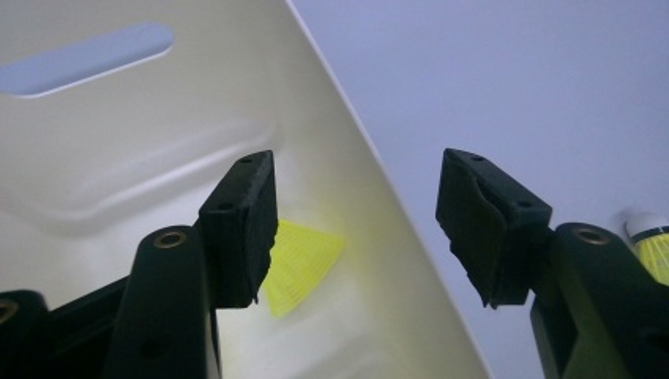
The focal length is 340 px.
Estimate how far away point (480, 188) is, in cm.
8.7
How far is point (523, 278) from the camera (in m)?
0.08
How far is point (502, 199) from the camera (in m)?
0.08
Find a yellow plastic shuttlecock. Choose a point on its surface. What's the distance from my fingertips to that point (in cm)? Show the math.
Where the fingertips would meet: at (349, 174), depth: about 10.8 cm
Yellow plastic shuttlecock: at (305, 251), depth: about 24.5 cm
Forward = object depth - fingertip depth = 24.5 - 10.8 = 13.7 cm
Right of the fingertips: about -2.6 cm
Down from the fingertips: about 4.9 cm
Distance = sqrt(forward^2 + right^2 + down^2) = sqrt(13.7^2 + (-2.6)^2 + 4.9^2) = 14.8 cm
